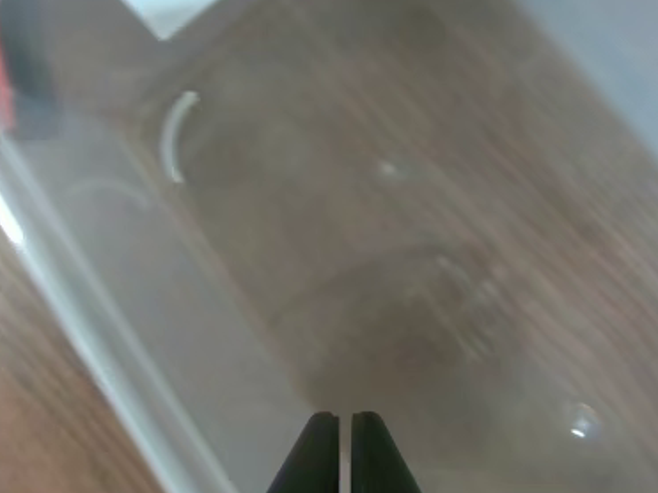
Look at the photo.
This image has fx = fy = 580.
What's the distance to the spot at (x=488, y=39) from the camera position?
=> Roughly 23.1 centimeters
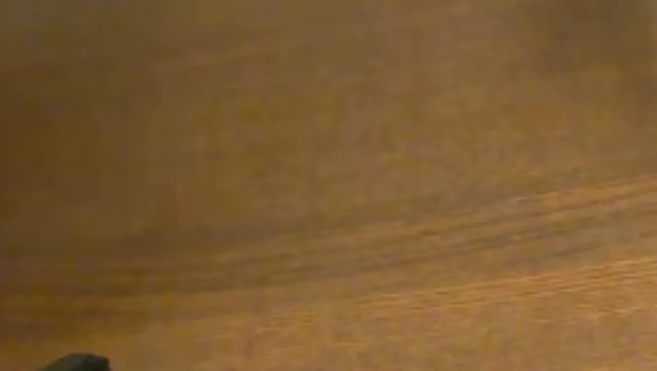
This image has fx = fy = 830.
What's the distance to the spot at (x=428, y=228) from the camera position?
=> Roughly 39.1 centimeters
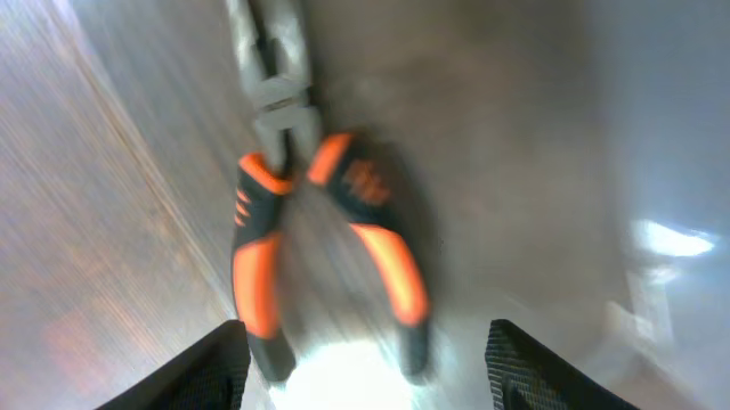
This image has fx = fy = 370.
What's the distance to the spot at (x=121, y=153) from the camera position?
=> Roughly 14.4 centimeters
